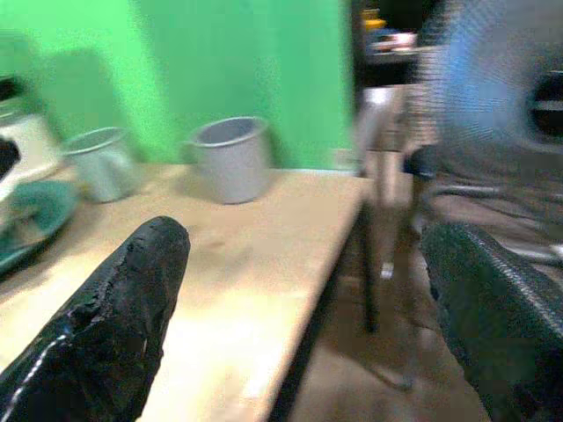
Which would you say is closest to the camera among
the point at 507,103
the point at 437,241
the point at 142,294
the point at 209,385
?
the point at 142,294

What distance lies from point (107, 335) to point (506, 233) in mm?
759

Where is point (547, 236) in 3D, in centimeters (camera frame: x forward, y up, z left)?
(63.9, -5.0, -48.6)

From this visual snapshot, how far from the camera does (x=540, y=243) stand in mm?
636

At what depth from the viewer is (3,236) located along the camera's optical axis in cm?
38.2

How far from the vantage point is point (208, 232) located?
0.366 meters

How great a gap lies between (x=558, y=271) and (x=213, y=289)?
1.990ft

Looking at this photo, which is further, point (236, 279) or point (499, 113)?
point (499, 113)

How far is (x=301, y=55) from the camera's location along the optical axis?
15.44 inches

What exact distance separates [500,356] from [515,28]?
607 mm

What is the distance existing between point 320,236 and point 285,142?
17.5 centimetres

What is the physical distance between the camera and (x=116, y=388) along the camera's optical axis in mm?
63

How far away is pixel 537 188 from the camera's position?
24.30 inches

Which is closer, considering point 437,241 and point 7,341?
point 437,241

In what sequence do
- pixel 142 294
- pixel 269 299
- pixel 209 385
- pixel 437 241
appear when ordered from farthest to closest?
pixel 269 299 > pixel 209 385 > pixel 437 241 > pixel 142 294

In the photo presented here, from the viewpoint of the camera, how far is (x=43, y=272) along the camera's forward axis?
0.349m

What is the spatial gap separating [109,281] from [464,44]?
0.643 metres

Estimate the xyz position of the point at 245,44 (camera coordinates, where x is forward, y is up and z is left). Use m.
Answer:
(0.409, 0.190, 0.040)

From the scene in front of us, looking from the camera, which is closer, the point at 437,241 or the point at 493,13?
the point at 437,241

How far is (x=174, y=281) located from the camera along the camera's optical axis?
0.089m

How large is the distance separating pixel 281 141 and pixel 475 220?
1.539ft

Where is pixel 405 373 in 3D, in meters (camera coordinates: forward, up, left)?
(0.859, -0.403, -0.306)

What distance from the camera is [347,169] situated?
43.8 cm
